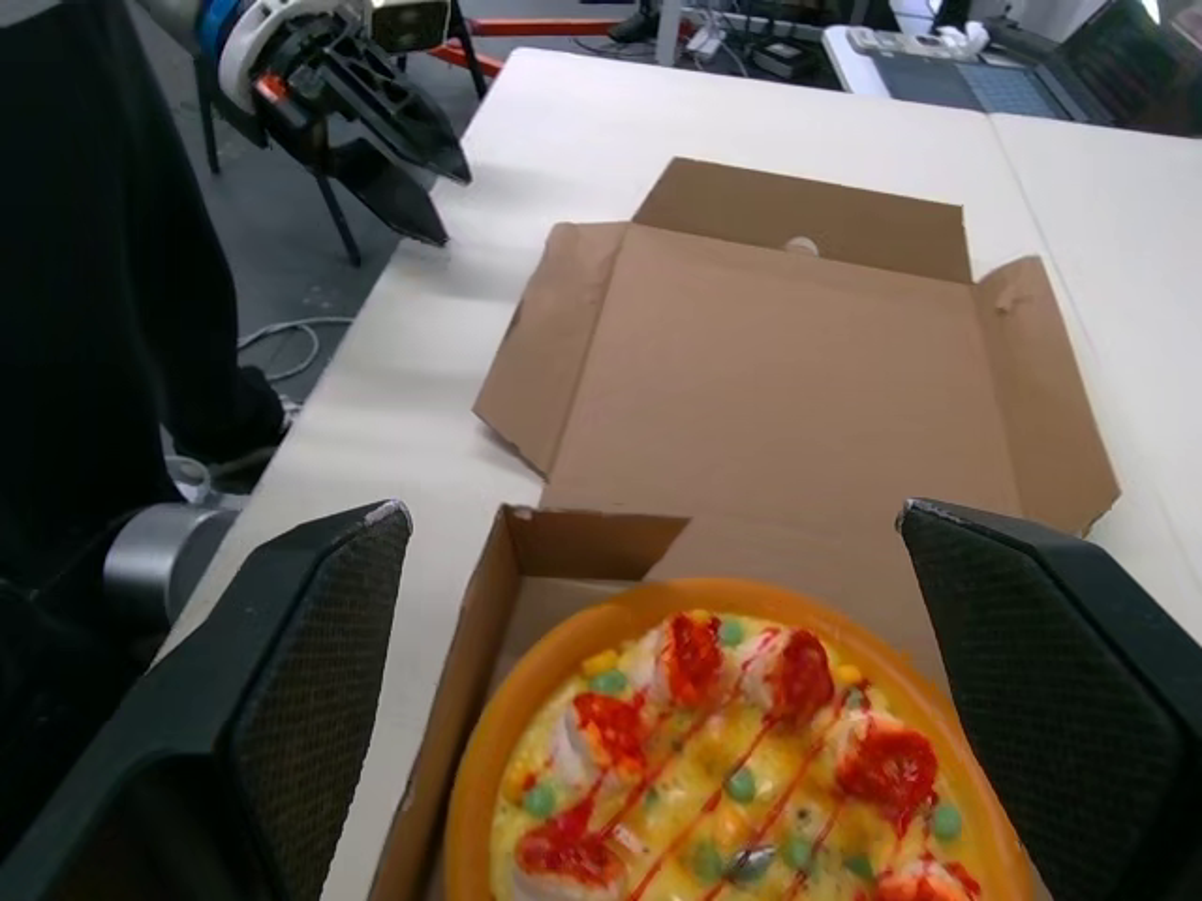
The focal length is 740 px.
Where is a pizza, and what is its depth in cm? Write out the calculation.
Pixel: (716, 759)
Opposite edges: (509, 755), (938, 755)
Apparent size = 938 - 509 = 429 px
Physical size ≈ 12.4 cm
Depth = focal length * physical size / apparent size = 740 * 12.4 / 429 = 21.4 cm
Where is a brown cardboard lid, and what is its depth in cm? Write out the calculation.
Pixel: (874, 229)
Opposite edges: (652, 189), (966, 246)
Apparent size = sqrt((966 - 652)^2 + (246 - 189)^2) = 319 px
Physical size ≈ 18.2 cm
Depth = focal length * physical size / apparent size = 740 * 18.2 / 319 = 42.2 cm
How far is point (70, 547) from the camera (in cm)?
38.4
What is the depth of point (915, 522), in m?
0.101
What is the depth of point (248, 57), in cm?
34.2
